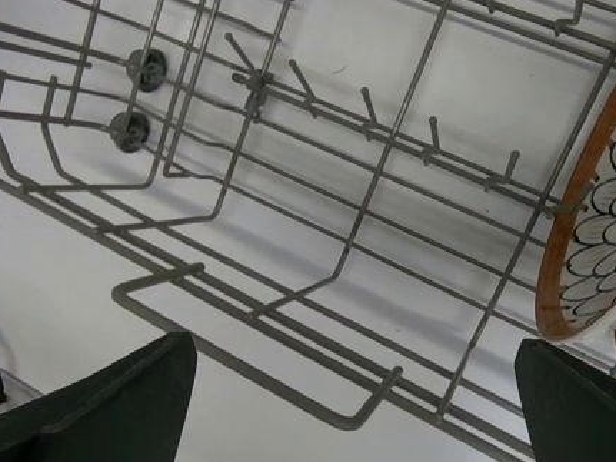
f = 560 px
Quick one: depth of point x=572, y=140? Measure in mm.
It's roughly 356 millimetres from the lens.
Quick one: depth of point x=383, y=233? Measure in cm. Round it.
That's 42 centimetres.
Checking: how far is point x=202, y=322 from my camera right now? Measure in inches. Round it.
About 19 inches from the camera.
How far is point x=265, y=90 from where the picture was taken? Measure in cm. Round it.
I'd say 43 centimetres.
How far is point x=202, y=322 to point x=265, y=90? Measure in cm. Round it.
That's roughly 20 centimetres.
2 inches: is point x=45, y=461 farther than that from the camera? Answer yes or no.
Yes.
